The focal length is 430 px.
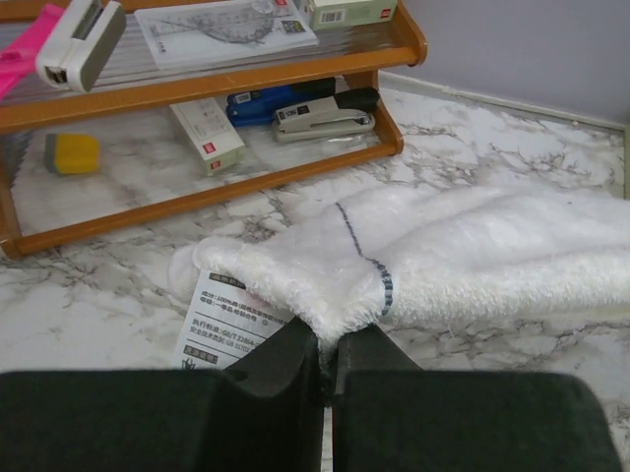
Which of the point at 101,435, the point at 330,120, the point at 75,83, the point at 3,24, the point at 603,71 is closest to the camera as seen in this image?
the point at 101,435

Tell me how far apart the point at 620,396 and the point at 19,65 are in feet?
2.519

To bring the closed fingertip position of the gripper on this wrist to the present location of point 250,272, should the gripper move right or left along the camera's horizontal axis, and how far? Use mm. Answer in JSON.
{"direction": "left", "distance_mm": 26}

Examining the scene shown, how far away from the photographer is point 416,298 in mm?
115

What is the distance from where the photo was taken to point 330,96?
1.931ft

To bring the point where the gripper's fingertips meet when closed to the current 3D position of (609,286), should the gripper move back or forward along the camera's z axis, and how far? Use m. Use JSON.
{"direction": "back", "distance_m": 0.020}

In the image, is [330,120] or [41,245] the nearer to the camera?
[41,245]

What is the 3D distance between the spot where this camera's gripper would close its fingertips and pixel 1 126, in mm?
362

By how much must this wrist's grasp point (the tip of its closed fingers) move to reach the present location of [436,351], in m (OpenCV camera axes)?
(0.145, 0.124, 0.368)

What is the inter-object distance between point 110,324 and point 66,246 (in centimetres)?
10.6

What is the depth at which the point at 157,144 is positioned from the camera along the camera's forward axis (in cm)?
57.2

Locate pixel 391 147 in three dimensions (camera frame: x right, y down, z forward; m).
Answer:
(0.111, -0.127, 0.611)

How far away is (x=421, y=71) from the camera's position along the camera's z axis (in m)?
0.706

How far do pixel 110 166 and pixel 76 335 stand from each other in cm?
20.7

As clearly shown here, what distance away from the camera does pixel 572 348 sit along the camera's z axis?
0.552 m

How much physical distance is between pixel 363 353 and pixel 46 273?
49.6cm

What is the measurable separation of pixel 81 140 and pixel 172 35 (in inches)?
6.75

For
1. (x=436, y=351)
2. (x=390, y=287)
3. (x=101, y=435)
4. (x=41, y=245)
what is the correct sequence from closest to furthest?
(x=101, y=435)
(x=390, y=287)
(x=41, y=245)
(x=436, y=351)

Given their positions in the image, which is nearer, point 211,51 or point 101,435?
point 101,435

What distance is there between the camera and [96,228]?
488mm

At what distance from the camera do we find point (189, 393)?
3.4 cm

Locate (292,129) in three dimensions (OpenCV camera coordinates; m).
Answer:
(-0.028, -0.144, 0.585)

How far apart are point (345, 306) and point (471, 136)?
657 millimetres

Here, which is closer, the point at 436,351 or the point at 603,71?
the point at 436,351

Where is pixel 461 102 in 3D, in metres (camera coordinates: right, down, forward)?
(0.253, -0.231, 0.718)

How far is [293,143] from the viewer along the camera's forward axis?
60.8 cm

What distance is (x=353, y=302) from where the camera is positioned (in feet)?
0.358
